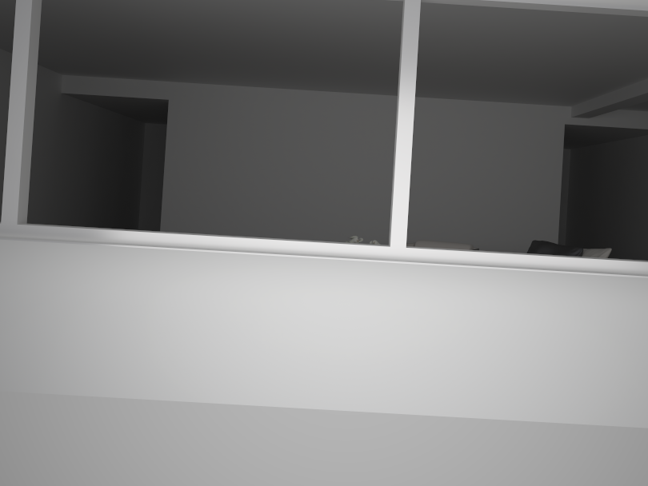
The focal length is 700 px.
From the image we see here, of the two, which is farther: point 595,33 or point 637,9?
point 595,33

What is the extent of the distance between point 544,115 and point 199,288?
21.6 feet

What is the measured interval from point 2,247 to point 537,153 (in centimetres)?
701

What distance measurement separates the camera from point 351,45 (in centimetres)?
616

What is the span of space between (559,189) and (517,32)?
430 cm

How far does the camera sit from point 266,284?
12.8 feet

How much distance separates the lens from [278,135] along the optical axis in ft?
30.1

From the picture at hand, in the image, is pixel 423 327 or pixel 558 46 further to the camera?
pixel 558 46

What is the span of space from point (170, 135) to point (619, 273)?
271 inches

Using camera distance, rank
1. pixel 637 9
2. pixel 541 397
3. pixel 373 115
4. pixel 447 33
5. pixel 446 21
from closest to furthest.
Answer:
pixel 637 9, pixel 541 397, pixel 446 21, pixel 447 33, pixel 373 115

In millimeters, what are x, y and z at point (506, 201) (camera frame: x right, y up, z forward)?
(2389, 538, 9163)

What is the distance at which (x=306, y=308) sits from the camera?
3.89 metres

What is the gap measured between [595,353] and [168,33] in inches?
173

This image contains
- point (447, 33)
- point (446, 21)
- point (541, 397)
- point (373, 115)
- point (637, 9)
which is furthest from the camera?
point (373, 115)

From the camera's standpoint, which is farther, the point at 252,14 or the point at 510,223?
the point at 510,223

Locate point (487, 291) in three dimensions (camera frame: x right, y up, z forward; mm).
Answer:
(896, -265, 3868)

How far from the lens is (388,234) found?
9.23 meters

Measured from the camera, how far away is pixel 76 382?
3949mm

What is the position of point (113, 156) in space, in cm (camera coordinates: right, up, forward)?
(-343, 141, 1150)

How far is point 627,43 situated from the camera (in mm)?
5375

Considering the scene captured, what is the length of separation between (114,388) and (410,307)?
5.48 feet

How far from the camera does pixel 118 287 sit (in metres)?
3.91

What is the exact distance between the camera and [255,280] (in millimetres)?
3889
